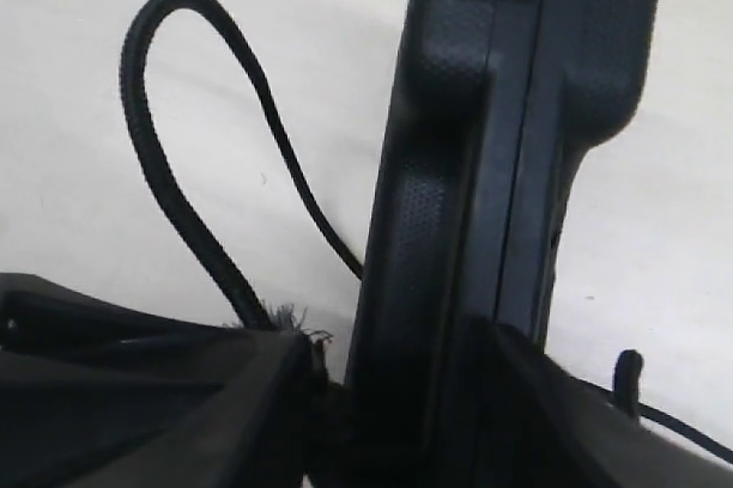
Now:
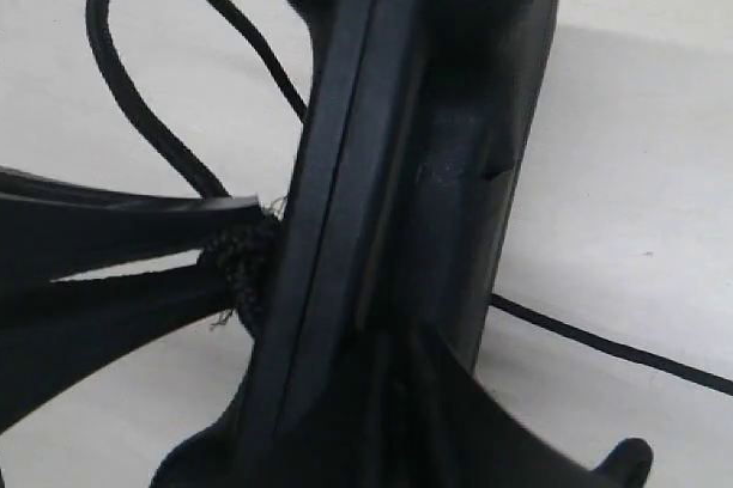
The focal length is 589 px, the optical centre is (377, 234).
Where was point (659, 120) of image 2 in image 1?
[608, 183]
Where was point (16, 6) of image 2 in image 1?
out of view
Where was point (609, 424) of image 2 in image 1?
hidden
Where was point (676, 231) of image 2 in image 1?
[614, 281]
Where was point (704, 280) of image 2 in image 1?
[634, 324]
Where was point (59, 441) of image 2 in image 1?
out of view
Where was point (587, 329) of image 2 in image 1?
hidden
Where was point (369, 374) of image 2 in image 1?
on the gripper
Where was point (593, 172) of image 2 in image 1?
hidden
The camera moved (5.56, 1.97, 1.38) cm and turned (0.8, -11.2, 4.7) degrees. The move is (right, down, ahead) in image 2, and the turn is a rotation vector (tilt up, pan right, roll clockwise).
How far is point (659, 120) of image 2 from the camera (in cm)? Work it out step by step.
In image 1: (608, 183)
Lens distortion: small
Corrected for the turn = (608, 183) rotated by (-0.8, 11.2, -4.7) degrees = (748, 161)
Shift in x = 748 − 659 = 89 px
Pixels from centre = 748 − 377 = 371 px
Depth = (focal length × move right − pixels from centre × move ahead) / shift = (589 × 5.56 − 371 × 1.38) / 89 = (3274.84 − 511.98) / 89 = 2762.86 / 89 = 31.0 cm
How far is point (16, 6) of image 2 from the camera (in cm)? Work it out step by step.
In image 1: out of view, so can't triangulate
Depth ≈ 43.5 cm
